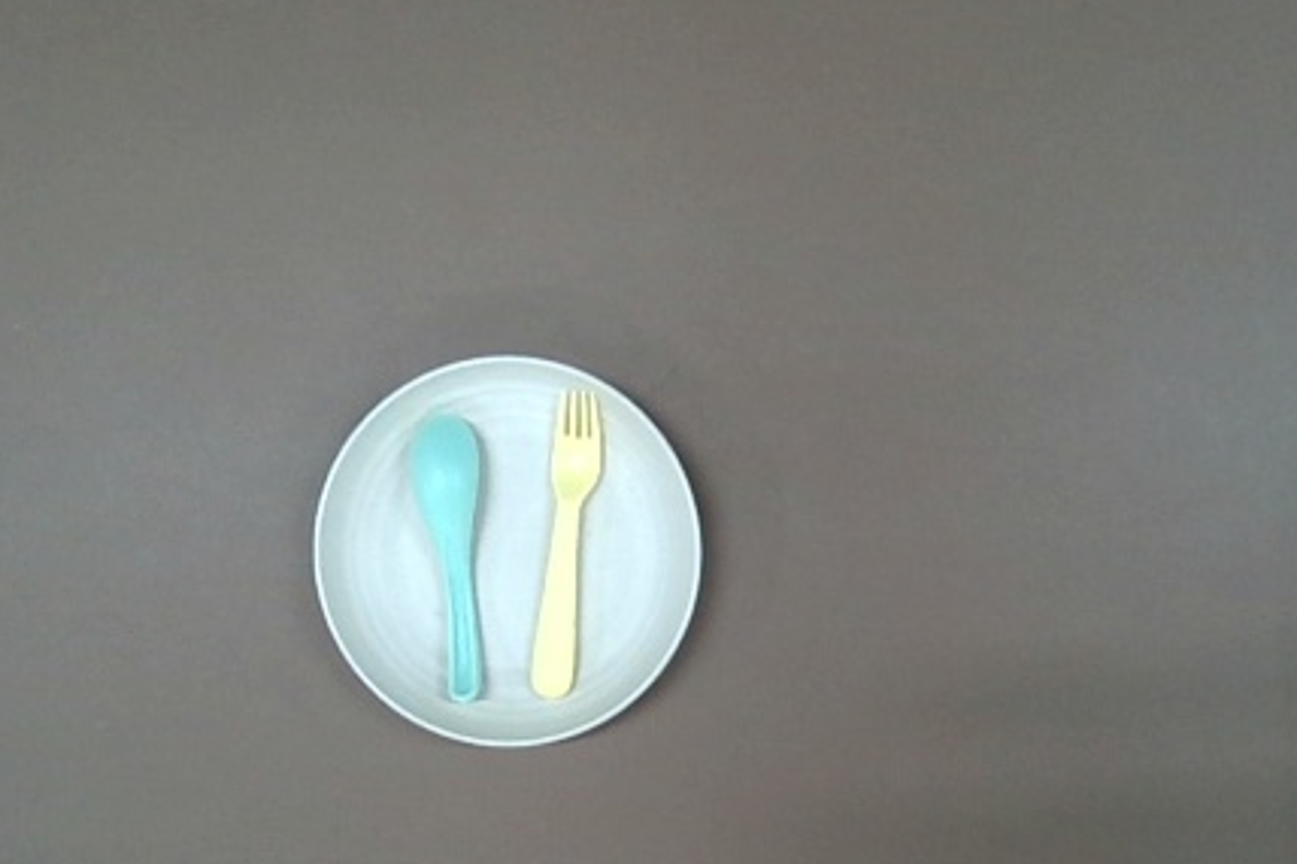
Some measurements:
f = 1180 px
Relative to the fork at x=565, y=550, how far left/right, up/down and forward/back is the plate at x=643, y=556, using the camera's directions? [m] Roughly is fine.
right by 0.04 meters, then down by 0.00 meters, then forward by 0.00 meters

Is the plate at x=643, y=556 too wide to go between the gripper's fingers at their full opening of 0.5 meters? Yes or no?
no

how far and which way, in camera directions (left/right, up/down, forward/back), is the plate at x=643, y=556 from the spoon at x=456, y=550? [m] Roughly is fine.
right by 0.10 meters, then down by 0.00 meters, then forward by 0.00 meters

